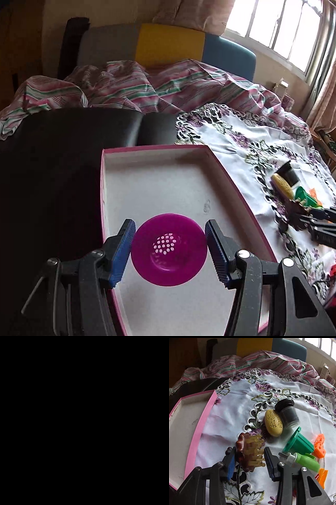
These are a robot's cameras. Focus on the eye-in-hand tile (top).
1. please estimate depth for the magenta sink strainer seen at column 168, row 248
Tell me briefly.
Estimated at 100 millimeters.
2. The black cushion seen at column 41, row 155 is how far from the camera? Answer in a sentence.
It's 252 millimeters away.
3. Estimate how far from the lens pixel column 211, row 50 is. Answer in a sentence.
The camera is 720 millimeters from pixel column 211, row 50.
4. In this image, which is closer: the pink-rimmed white box seen at column 157, row 185 or pixel column 274, row 65? Answer in a sentence.
That's the pink-rimmed white box seen at column 157, row 185.
5. I need to know which of pixel column 202, row 135 and pixel column 219, row 293 is farther from the camera. Answer in a sentence.
It would be pixel column 202, row 135.
